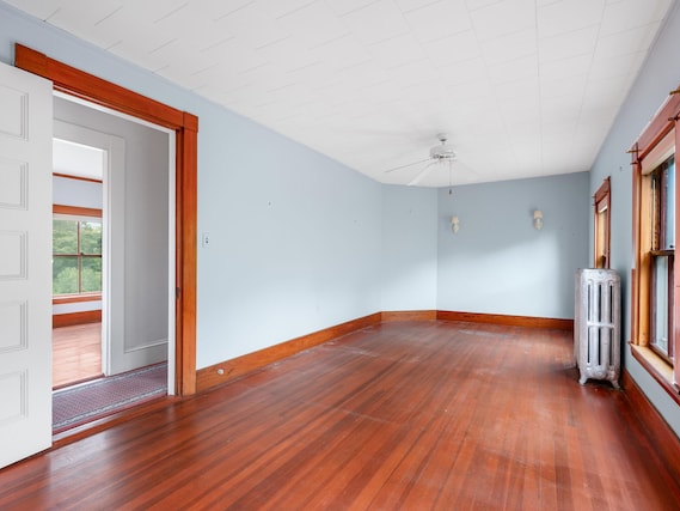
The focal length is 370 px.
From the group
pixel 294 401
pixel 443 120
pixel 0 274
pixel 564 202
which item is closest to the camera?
pixel 0 274

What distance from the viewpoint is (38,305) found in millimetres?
2242

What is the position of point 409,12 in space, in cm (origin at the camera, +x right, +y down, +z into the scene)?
(41, -142, 217)

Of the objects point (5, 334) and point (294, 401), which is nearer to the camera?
point (5, 334)

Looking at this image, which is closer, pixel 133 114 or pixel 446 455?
pixel 446 455

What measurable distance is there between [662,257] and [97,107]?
14.1 feet

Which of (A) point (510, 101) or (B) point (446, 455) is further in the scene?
(A) point (510, 101)

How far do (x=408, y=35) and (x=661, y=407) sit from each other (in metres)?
2.91

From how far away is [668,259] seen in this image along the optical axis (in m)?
2.62

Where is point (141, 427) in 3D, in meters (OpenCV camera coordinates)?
(-1.40, 1.22, 2.64)

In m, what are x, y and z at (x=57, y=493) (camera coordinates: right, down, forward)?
(-1.44, 1.21, 1.90)

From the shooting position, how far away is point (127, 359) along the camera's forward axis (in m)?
3.97

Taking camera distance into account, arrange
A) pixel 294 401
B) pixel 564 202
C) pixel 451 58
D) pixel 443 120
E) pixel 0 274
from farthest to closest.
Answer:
1. pixel 564 202
2. pixel 443 120
3. pixel 294 401
4. pixel 451 58
5. pixel 0 274

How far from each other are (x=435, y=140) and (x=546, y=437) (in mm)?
3291

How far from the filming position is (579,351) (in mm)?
3654

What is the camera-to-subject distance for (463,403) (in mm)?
3082

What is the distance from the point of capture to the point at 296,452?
91.3 inches

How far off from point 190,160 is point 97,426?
2.15 metres

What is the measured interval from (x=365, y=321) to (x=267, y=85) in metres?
4.27

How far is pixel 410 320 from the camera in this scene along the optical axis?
7.04 meters

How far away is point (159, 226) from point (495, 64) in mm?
3833

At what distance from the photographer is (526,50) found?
8.38 feet

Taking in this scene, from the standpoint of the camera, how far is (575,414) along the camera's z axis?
2883 mm
